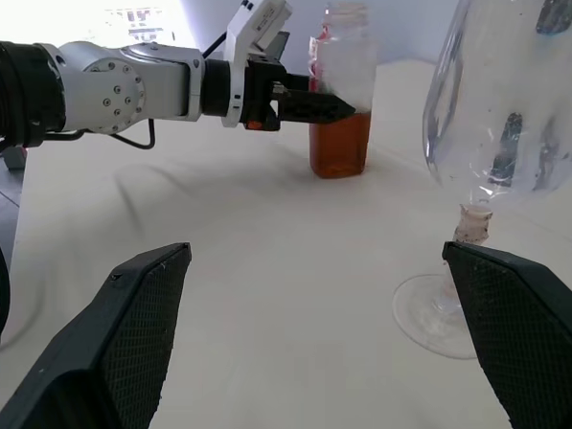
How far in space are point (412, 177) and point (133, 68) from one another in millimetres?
272

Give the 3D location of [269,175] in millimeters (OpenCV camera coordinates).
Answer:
(-17, -41, 395)

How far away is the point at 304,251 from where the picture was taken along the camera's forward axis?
288mm

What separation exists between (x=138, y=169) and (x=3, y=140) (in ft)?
0.54

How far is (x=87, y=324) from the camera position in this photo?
0.204 ft

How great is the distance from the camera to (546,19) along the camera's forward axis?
0.12m

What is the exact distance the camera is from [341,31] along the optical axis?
324 mm

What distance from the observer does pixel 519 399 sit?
0.235 ft

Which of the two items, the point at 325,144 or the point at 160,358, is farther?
the point at 325,144

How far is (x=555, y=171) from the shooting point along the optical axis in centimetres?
14.7

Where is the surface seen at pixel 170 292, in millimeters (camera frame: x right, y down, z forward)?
(-27, 18, 85)

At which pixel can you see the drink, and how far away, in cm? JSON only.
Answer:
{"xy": [340, 145], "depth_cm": 37.0}

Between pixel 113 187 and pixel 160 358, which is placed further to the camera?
pixel 113 187

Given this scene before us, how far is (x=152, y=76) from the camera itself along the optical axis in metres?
0.29

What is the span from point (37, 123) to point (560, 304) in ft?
0.98

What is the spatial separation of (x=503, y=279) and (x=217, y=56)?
331 millimetres

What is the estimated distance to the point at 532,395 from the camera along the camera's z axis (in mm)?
69

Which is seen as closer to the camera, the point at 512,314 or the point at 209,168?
the point at 512,314
